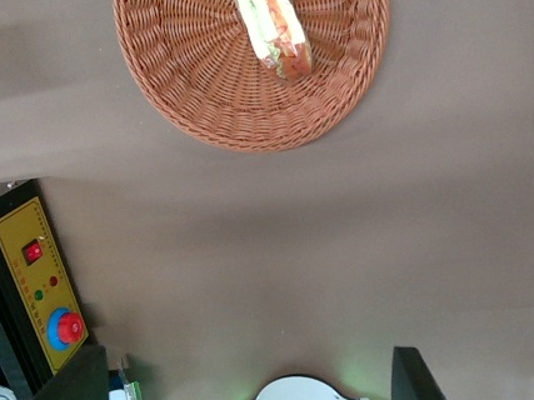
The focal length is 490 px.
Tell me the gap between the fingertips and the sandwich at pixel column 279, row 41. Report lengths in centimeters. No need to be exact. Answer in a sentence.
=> The distance from the fingertips to the sandwich at pixel column 279, row 41 is 35 centimeters.
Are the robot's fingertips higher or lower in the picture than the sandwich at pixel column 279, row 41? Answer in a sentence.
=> The robot's fingertips are lower in the picture.
